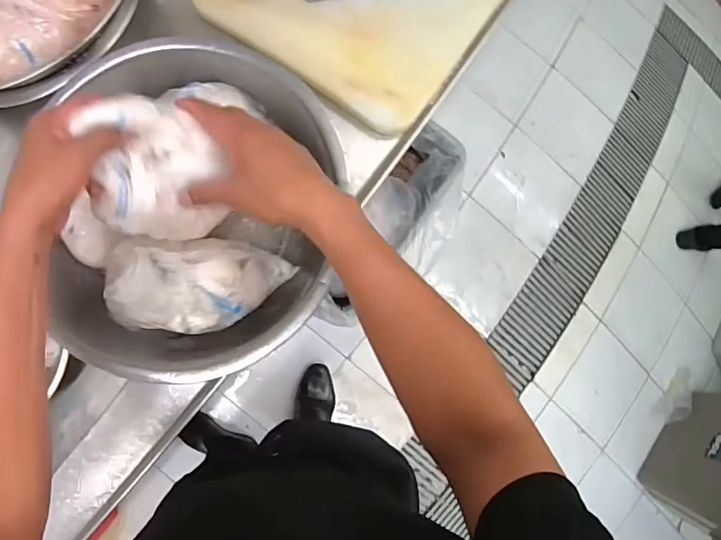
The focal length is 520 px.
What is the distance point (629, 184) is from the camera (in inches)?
65.89

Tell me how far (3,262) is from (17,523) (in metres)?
0.193

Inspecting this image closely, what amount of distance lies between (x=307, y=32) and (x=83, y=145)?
360mm

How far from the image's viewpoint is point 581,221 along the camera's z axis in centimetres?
159.8

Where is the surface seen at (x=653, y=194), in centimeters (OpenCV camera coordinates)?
(108.4, -26.1, 163.3)

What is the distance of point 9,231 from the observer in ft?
0.995

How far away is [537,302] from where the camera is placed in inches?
60.79

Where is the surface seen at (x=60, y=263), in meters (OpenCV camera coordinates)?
(-0.340, -0.008, 0.518)

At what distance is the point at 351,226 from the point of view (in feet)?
1.331

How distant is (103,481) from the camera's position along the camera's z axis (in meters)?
0.542

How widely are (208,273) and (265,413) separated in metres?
0.984

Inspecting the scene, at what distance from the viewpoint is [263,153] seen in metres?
0.406

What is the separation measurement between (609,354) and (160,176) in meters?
1.558

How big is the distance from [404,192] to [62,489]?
939 millimetres

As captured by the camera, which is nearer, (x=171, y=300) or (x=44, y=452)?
(x=44, y=452)

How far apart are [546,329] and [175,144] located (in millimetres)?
1412

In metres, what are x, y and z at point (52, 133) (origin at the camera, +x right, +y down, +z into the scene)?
(-0.228, -0.108, 0.330)

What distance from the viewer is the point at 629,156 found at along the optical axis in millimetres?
1695

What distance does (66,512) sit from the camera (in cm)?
52.2
